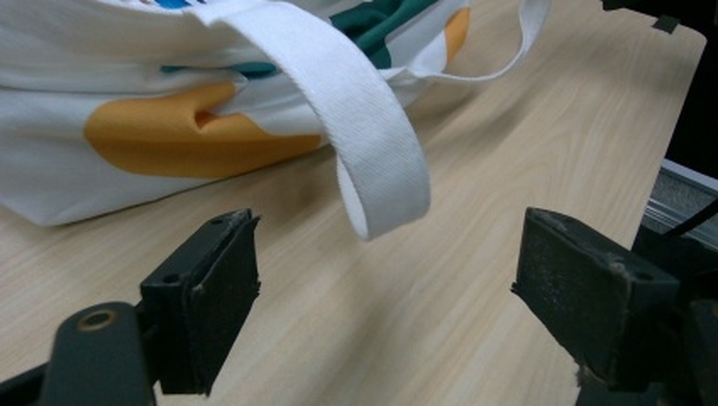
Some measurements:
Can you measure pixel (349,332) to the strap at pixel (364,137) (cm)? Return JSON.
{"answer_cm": 9.7}
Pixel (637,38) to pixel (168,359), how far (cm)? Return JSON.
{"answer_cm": 51.0}
